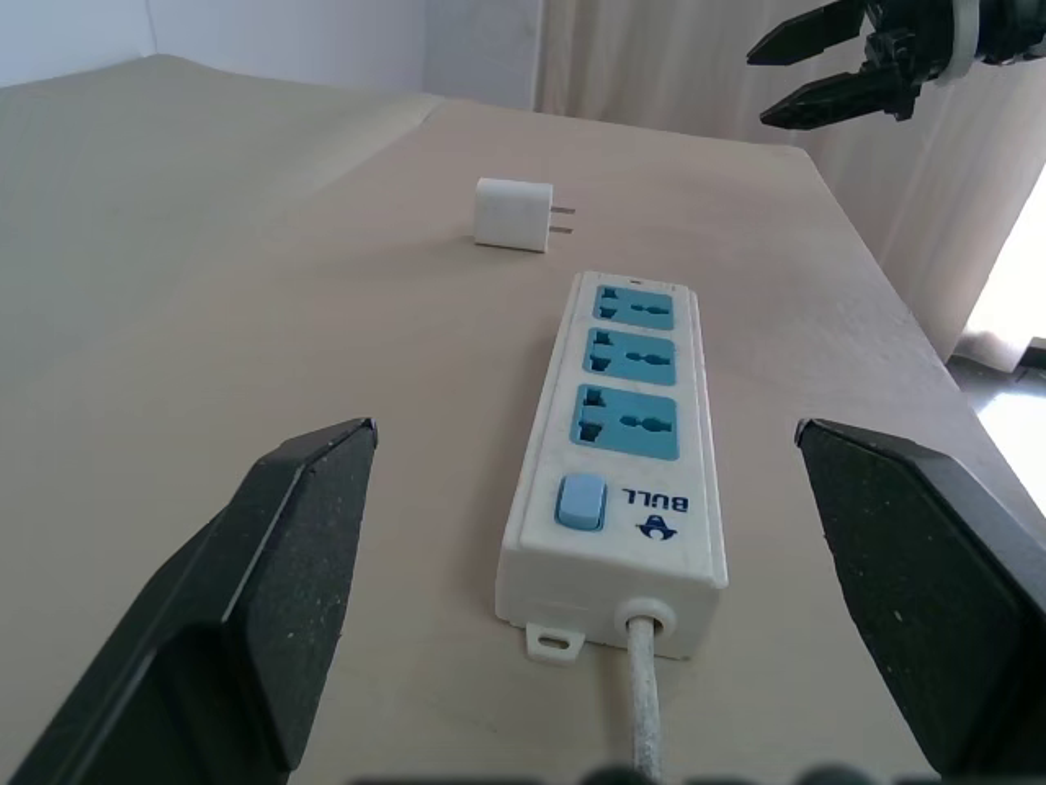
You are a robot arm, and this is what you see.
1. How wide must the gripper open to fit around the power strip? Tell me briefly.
Probably around 56 millimeters.
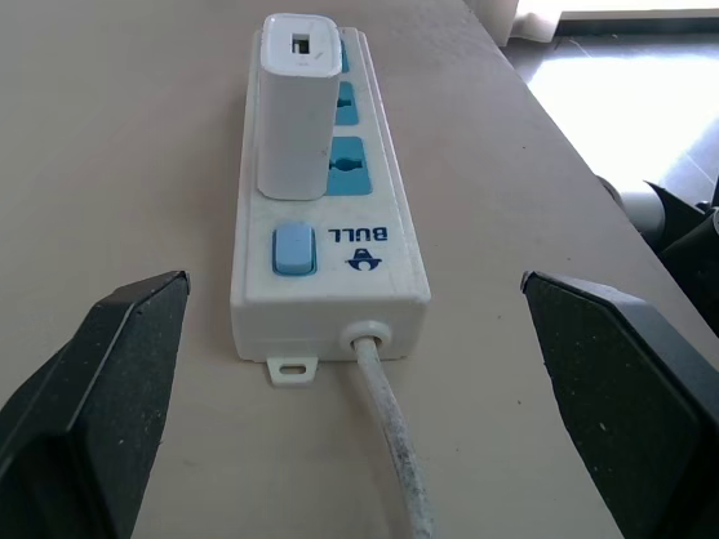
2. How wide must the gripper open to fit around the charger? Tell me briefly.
Probably around 22 millimeters.
